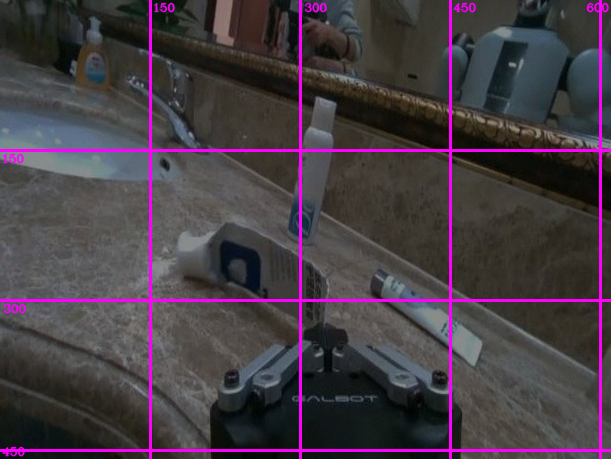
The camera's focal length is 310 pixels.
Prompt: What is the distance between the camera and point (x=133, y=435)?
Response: Approx. 16.7 cm.

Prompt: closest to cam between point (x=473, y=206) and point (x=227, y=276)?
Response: Point (x=227, y=276).

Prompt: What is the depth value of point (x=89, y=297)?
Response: Approx. 21.7 cm.

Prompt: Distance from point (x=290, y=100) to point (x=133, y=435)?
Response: Approx. 51.8 cm.

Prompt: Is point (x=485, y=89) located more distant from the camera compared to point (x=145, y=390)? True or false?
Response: True.

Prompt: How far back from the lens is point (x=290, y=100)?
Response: Approx. 60.3 cm.

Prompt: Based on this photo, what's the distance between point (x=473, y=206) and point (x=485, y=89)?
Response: Approx. 84.3 cm.

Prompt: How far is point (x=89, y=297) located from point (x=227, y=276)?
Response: Approx. 9.9 cm.

